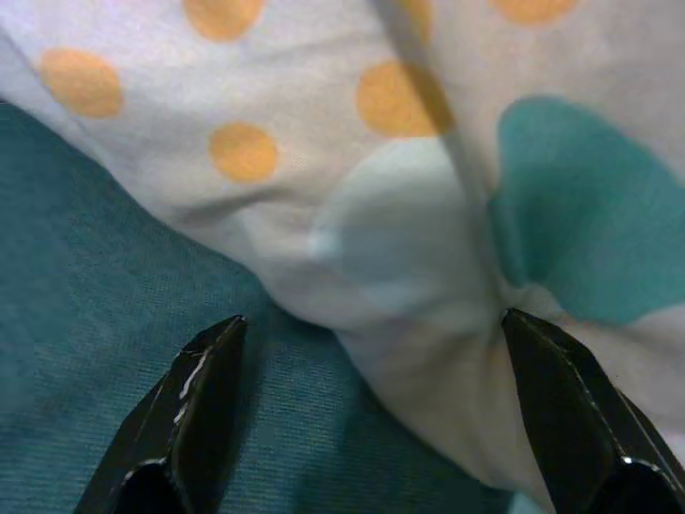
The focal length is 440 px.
Operator: What is the true 3D distance from the dotted pillow fabric located at (428, 160) to point (609, 442)?
A) 2 cm B) 3 cm C) 6 cm
Robot: C
Operator: Guess how far point (642, 192) is from the lens.
A) 5 cm B) 9 cm
Robot: B
Operator: Find the distance between point (482, 186) and the camera.
A) 4 cm B) 9 cm
Robot: B
